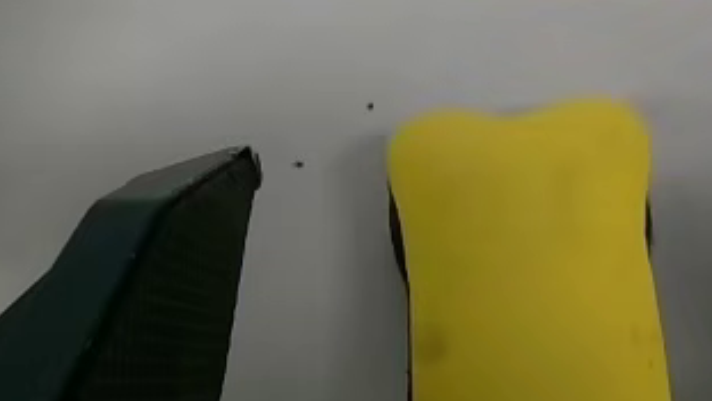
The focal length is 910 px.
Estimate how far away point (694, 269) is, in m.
0.129
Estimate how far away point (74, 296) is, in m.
0.067
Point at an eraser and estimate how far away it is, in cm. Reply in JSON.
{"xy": [534, 351], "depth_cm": 10.7}
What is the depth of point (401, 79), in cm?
14.9
